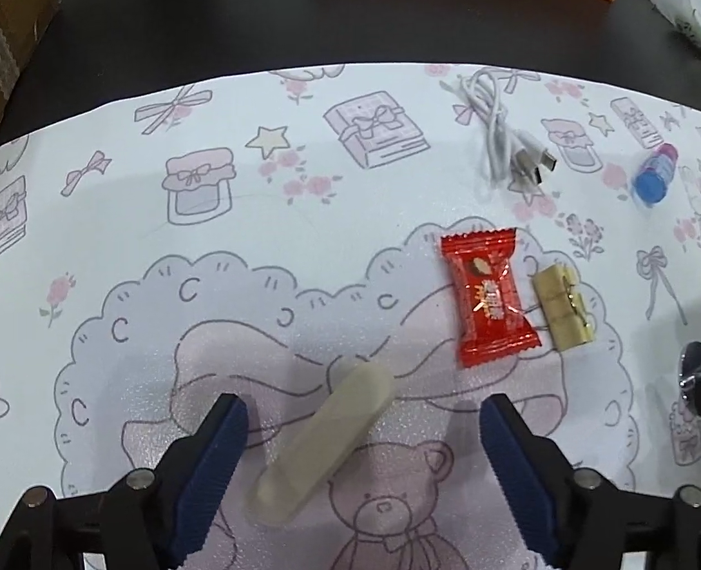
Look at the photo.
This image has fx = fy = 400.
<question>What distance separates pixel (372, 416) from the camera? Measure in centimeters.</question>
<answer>Depth: 12.0 cm.</answer>
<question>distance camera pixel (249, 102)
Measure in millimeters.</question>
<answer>166 mm or so.</answer>
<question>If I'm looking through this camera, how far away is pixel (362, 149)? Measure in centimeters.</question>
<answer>Somewhere near 16.0 cm.</answer>
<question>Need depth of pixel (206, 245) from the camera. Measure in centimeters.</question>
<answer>13.9 cm from the camera.</answer>
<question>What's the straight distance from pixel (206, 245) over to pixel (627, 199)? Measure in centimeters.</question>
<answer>20.1 cm or so.</answer>
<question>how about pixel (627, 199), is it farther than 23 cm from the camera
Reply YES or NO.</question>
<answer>NO</answer>
